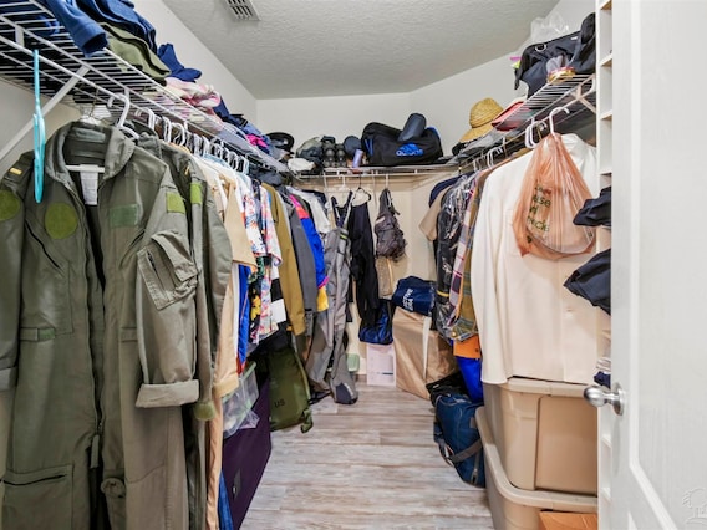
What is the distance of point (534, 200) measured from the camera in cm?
117

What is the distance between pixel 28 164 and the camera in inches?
34.0

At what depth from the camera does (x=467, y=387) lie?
202cm

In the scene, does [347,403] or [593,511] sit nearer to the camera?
[593,511]

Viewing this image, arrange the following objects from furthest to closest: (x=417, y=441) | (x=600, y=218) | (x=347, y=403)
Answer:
(x=347, y=403) > (x=417, y=441) > (x=600, y=218)

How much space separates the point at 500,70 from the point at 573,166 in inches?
62.2

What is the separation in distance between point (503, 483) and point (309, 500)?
910 millimetres

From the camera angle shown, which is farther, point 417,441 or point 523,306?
point 417,441

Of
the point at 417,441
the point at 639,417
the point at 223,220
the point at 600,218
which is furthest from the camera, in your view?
the point at 417,441

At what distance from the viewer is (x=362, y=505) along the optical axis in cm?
158

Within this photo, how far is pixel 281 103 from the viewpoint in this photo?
299cm

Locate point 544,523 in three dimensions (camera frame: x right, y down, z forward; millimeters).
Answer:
(650, 880, 1134)

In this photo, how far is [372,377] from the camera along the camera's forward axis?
9.39 ft

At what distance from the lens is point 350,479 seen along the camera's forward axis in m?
1.75

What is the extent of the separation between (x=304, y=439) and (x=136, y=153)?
6.07ft

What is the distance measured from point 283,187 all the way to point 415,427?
5.87 ft

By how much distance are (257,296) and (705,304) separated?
1.27 meters

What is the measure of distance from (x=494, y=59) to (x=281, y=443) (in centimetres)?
294

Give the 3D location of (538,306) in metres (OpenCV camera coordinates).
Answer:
(0.68, 0.15, 1.22)

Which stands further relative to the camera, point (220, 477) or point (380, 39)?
point (380, 39)

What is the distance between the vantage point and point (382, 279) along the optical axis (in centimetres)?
286

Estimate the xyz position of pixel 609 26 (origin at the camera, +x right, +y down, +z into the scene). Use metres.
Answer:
(0.65, -0.61, 0.85)

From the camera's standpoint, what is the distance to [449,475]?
176 centimetres
